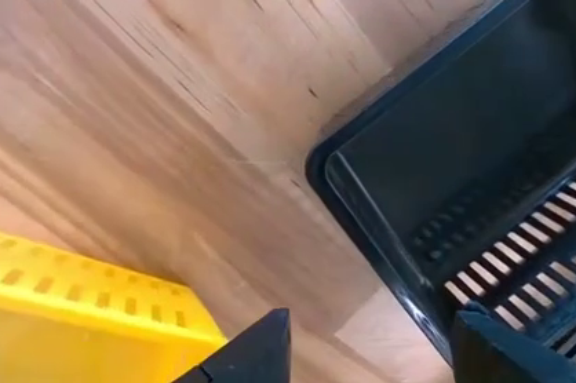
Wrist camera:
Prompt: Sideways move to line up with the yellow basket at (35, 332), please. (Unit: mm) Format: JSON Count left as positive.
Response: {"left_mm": 114}

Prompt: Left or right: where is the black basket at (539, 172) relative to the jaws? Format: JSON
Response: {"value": "right"}

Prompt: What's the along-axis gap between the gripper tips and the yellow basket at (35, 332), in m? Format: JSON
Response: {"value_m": 0.04}

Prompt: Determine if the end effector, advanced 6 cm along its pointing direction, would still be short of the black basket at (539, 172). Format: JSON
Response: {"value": true}

